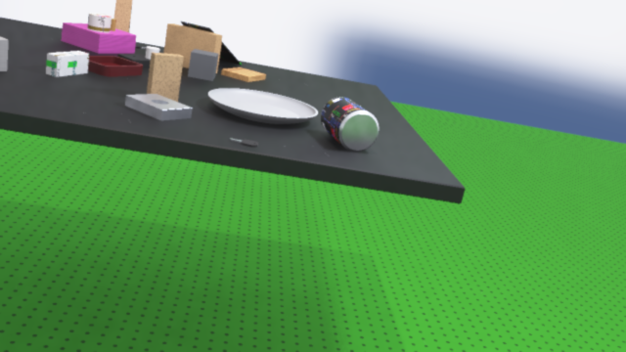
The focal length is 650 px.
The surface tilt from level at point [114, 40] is 90 deg.
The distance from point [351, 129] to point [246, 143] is 18.8 cm.
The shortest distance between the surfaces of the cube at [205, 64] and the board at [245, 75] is 4.8 cm.
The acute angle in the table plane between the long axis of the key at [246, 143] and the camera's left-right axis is 6 deg.
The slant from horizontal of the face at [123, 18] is 61 deg.
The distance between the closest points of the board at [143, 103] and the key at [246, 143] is 12.1 cm.
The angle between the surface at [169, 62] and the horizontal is 90 deg.
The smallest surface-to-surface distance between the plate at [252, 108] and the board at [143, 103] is 7.0 cm.
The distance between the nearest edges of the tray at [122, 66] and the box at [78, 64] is 1.9 cm.
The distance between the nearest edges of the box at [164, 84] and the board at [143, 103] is 0.6 cm.
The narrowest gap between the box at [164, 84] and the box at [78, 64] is 19.1 cm.
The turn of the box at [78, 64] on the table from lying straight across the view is 70 deg.
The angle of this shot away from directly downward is 73 deg.
